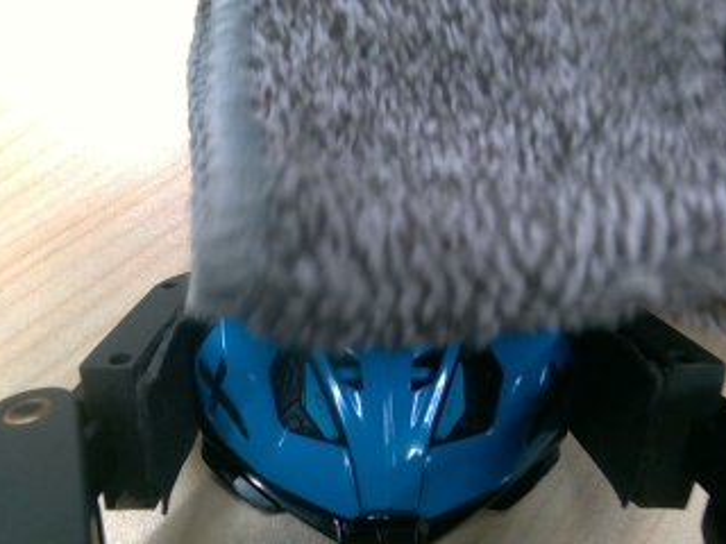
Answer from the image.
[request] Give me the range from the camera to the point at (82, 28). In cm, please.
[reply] 16.0 centimetres from the camera.
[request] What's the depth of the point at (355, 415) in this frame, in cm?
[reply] Approximately 6.9 centimetres.
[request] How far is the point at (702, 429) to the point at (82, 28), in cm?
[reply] Close to 19.6 centimetres.
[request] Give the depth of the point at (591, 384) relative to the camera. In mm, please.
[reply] It's roughly 77 millimetres from the lens.
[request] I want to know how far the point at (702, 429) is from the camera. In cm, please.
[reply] The point at (702, 429) sits about 6.4 centimetres away.
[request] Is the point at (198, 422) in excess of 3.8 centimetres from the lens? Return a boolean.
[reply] True
